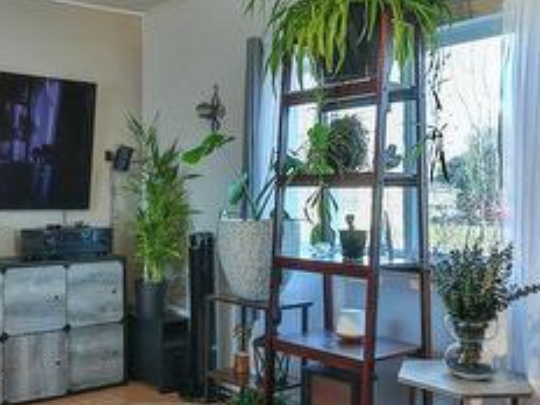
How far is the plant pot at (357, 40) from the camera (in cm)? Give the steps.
Edge pixels: (362, 4), (327, 83)
True size ≈ 33.8 cm
Size in the image = √((362 - 327)² + (83 - 4)²) = 86 px
Focal length ≈ 650 px
Depth = focal length × true size / size in the image = 650 × 33.8 / 86 = 255.5 cm
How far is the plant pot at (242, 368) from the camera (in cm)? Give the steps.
Edge pixels: (241, 350), (241, 387)
True size ≈ 18.2 cm
Size in the image = 387 - 350 = 37 px
Depth = focal length × true size / size in the image = 650 × 18.2 / 37 = 319.7 cm
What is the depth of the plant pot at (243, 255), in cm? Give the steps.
Edge pixels: (244, 219), (244, 299)
True size ≈ 37.3 cm
Size in the image = 299 - 219 = 80 px
Depth = focal length × true size / size in the image = 650 × 37.3 / 80 = 303.1 cm
